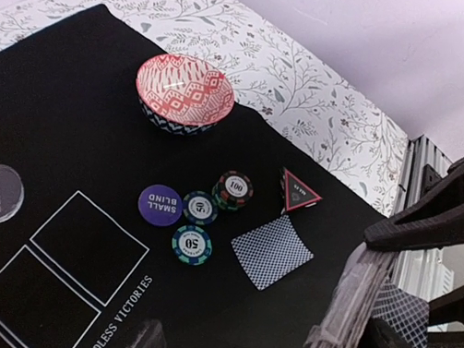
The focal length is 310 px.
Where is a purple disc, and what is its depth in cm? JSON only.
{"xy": [159, 204], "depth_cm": 30.9}
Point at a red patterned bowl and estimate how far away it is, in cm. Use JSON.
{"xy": [185, 96], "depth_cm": 39.0}
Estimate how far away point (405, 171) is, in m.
0.565
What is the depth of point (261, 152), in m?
0.414
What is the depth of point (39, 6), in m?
0.374
